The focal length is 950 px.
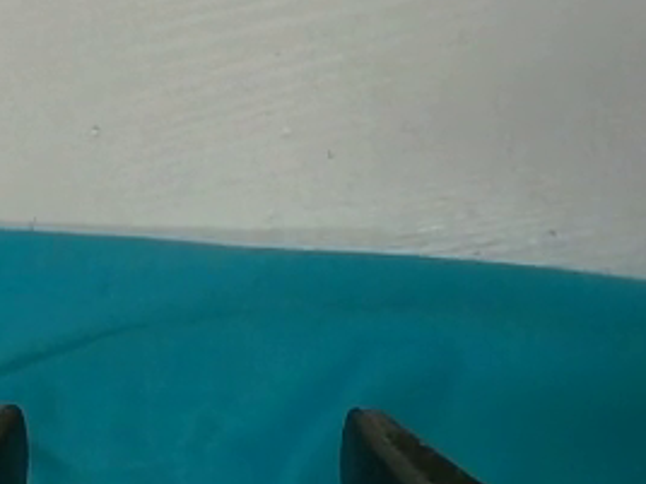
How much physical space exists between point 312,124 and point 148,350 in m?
0.087

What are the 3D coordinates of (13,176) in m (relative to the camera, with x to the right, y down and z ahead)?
(-0.105, -0.022, 0.314)

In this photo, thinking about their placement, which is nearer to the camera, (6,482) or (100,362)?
(6,482)

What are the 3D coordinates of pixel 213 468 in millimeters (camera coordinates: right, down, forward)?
(-33, 69, 284)

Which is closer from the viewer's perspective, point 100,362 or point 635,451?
point 635,451

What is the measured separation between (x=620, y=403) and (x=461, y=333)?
44 mm

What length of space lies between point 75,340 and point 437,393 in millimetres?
118

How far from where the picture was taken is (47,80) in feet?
1.029

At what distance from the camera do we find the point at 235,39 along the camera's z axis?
11.61 inches

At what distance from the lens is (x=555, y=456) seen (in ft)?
0.847

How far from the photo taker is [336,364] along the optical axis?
27.7cm

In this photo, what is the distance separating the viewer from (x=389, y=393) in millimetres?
271

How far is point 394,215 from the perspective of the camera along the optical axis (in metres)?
0.276

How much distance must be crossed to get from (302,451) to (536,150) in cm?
10.6

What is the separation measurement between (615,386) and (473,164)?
6.9 centimetres

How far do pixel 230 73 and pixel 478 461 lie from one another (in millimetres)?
136

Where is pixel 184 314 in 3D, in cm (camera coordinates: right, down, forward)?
(-4.3, 2.3, 29.4)

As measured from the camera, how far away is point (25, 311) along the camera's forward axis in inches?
12.21

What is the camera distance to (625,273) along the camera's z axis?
25.8cm

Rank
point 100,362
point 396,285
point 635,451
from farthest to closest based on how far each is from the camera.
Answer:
point 100,362 → point 396,285 → point 635,451

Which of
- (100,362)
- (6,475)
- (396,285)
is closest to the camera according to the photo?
(6,475)

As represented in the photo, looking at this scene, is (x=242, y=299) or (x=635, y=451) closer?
(x=635, y=451)

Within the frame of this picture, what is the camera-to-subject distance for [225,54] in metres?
0.295
